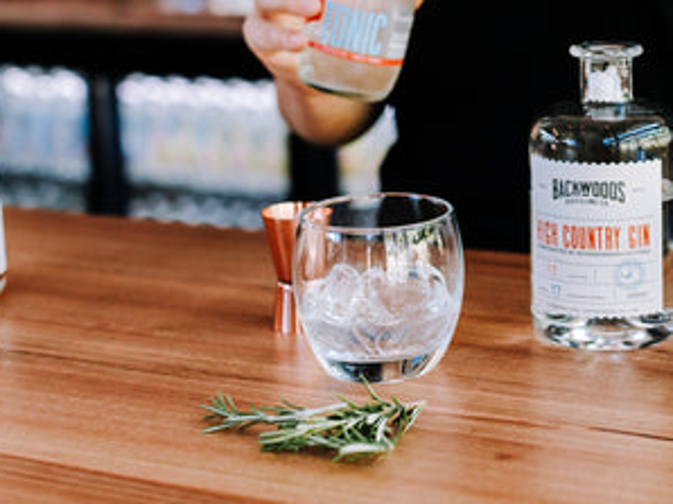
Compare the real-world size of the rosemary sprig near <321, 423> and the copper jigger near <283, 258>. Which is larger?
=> The rosemary sprig
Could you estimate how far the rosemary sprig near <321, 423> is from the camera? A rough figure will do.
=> 102 cm
